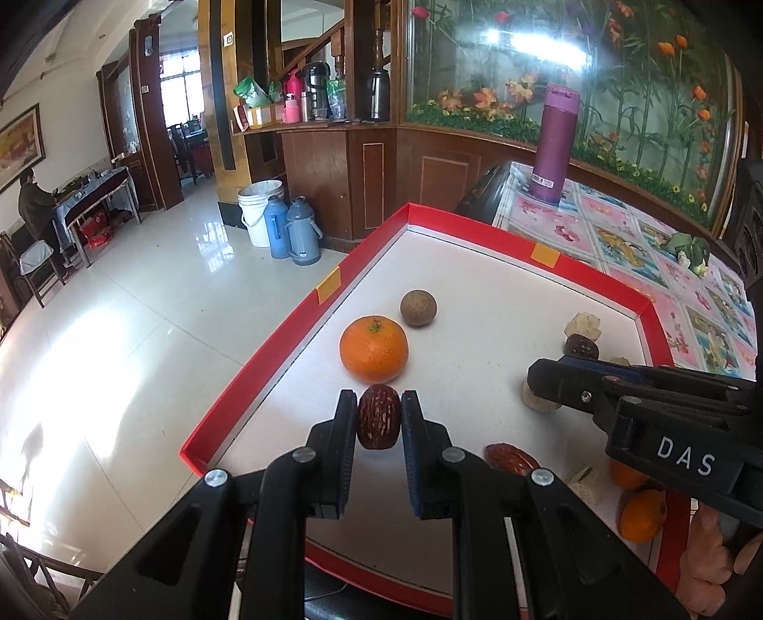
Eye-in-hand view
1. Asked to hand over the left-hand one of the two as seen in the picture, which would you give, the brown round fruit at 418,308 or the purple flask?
the brown round fruit
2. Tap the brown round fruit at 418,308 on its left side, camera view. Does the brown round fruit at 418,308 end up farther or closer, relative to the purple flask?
closer
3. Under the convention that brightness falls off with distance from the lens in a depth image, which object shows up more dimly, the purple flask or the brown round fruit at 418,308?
the purple flask
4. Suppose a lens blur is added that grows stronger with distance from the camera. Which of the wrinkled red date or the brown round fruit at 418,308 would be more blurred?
the brown round fruit
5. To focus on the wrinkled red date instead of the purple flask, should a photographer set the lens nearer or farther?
nearer
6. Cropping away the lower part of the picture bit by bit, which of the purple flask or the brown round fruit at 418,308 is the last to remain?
the purple flask
